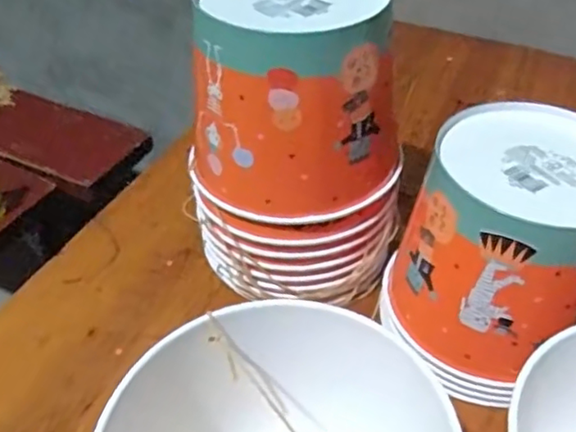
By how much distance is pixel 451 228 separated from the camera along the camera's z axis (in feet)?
1.23

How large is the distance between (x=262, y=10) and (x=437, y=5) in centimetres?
55.5

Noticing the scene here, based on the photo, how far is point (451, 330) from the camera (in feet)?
1.32

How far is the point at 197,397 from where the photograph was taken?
32.8 cm

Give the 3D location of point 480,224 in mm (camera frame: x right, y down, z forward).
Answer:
(114, 5, 355)

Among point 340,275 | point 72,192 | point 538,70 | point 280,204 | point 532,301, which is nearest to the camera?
point 532,301

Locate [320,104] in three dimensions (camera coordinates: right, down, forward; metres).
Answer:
(0.021, -0.070, 0.388)

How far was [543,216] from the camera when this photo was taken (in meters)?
0.34

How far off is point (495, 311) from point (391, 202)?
13.2 centimetres

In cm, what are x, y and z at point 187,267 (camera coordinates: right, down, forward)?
(-8.7, 4.6, 53.5)

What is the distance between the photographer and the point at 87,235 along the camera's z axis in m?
0.56

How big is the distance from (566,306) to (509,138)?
0.12 meters

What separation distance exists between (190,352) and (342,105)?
18.2 cm

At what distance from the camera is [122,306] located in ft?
1.65

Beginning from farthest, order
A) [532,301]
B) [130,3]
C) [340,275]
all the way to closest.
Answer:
[130,3] → [340,275] → [532,301]

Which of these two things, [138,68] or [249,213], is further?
[138,68]

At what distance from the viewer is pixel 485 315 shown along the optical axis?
38.3 cm

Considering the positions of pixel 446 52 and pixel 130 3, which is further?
pixel 130 3

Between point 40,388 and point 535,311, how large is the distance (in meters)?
0.35

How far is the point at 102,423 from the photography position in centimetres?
27.3

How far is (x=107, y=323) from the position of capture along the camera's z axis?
492mm

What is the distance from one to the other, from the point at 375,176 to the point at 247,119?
11.0cm
